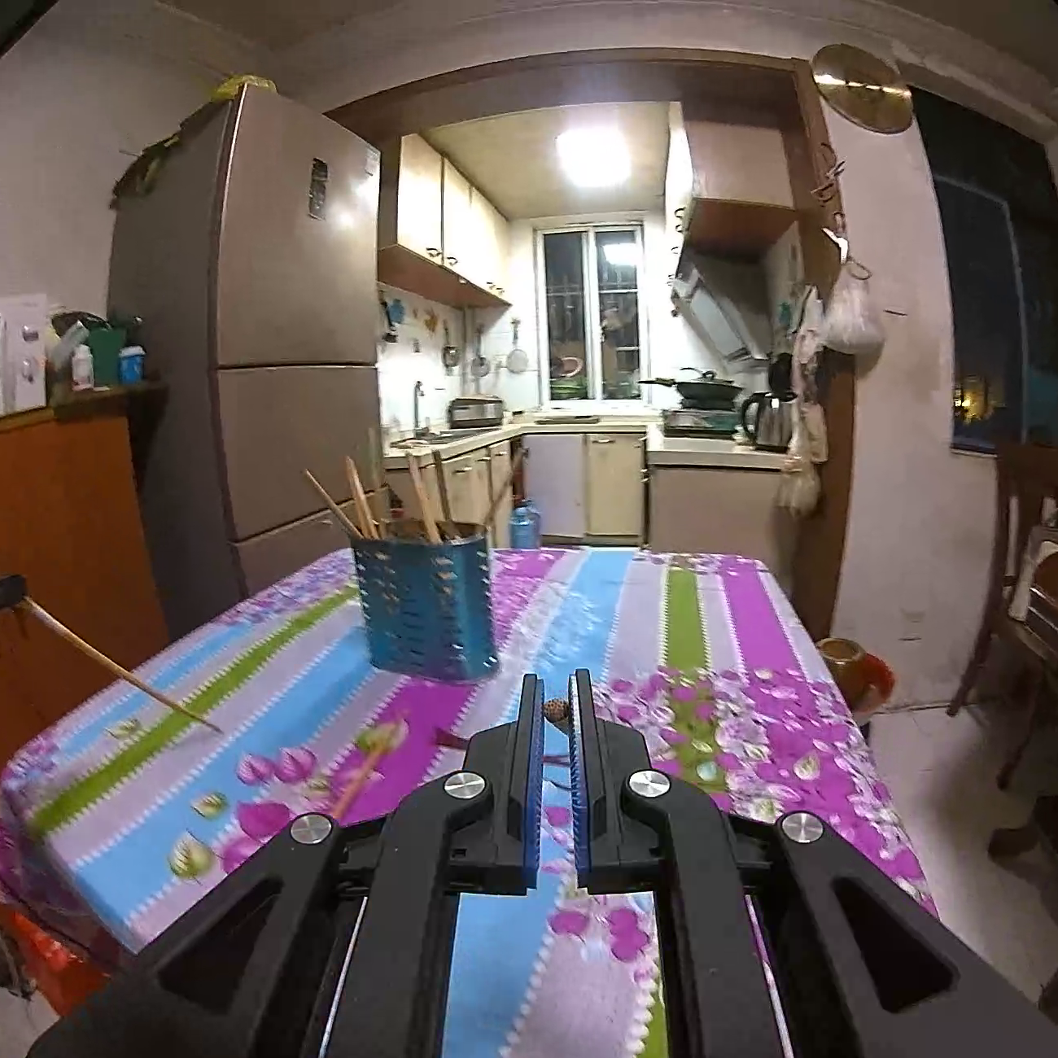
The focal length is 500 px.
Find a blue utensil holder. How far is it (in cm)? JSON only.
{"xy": [425, 596], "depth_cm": 44.6}
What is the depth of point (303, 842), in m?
0.062
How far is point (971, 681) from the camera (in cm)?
126.0
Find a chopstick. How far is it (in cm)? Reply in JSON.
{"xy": [352, 538], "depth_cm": 46.3}
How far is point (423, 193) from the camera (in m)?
1.800
